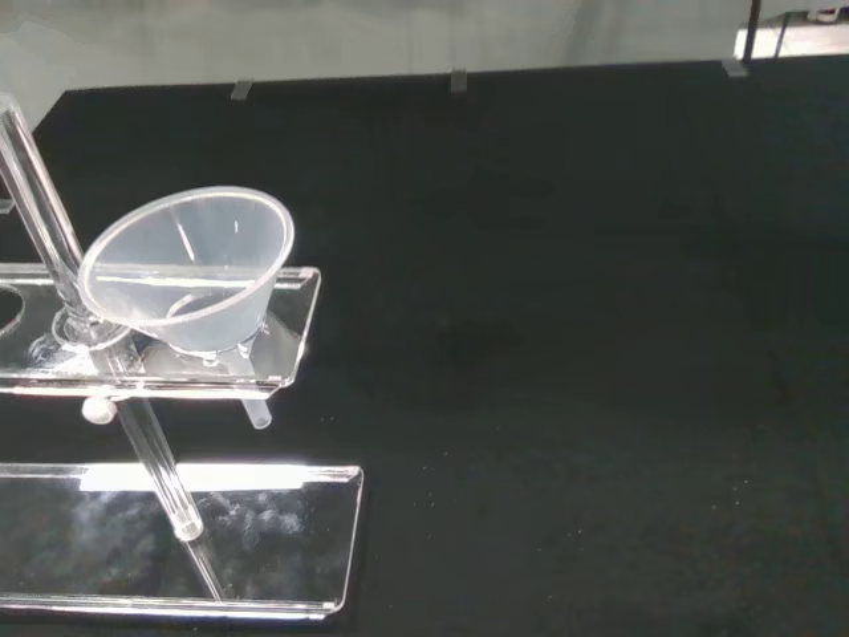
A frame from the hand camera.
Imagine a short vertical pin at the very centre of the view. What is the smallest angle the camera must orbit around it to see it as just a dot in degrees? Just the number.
48
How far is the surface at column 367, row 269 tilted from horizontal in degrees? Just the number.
0
